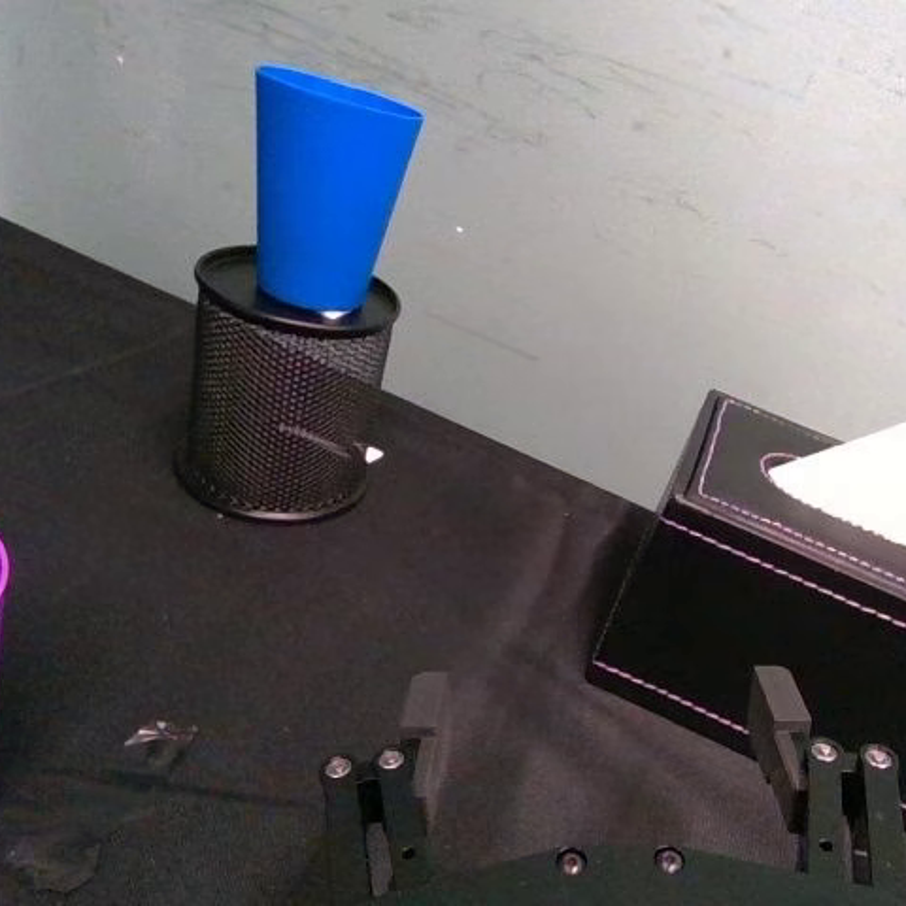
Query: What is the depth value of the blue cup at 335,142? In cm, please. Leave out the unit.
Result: 26.1
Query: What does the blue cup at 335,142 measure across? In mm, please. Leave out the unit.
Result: 51
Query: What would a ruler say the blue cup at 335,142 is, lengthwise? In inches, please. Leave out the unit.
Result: 3.7
